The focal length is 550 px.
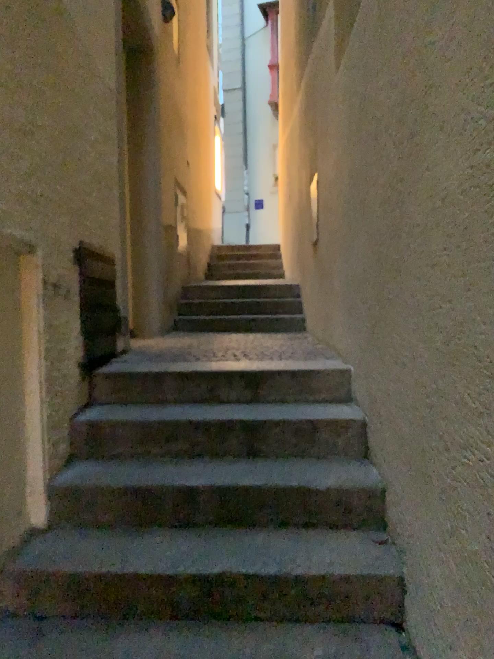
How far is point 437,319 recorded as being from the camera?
1.42 meters

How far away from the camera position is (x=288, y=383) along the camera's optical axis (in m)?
2.80

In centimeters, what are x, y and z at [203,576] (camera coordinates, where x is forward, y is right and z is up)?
(181, -14, -83)

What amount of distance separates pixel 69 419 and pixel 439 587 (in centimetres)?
170

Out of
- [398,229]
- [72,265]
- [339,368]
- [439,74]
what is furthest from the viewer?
[339,368]

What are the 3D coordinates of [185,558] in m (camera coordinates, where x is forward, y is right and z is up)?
(1.91, -0.21, -0.82)

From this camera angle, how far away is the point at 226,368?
2881mm

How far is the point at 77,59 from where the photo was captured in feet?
8.57

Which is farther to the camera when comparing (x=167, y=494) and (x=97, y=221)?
(x=97, y=221)

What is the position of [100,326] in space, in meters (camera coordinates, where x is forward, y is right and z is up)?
(2.96, -0.78, -0.02)

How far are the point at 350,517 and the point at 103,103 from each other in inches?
96.2

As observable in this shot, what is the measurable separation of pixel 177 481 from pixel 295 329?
9.60ft

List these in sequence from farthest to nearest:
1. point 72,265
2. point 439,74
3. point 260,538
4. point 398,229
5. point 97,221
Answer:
point 97,221 → point 72,265 → point 260,538 → point 398,229 → point 439,74

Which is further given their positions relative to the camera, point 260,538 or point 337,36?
point 337,36

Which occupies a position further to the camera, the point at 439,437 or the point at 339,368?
the point at 339,368

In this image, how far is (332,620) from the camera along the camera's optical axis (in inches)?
69.4

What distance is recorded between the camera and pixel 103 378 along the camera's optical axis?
2912mm

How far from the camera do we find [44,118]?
2172mm

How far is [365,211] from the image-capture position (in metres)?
2.38

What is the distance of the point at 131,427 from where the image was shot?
8.35ft

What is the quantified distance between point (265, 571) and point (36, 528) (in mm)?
921

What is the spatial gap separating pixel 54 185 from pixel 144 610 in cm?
166

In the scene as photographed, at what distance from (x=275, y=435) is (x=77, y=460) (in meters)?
0.87
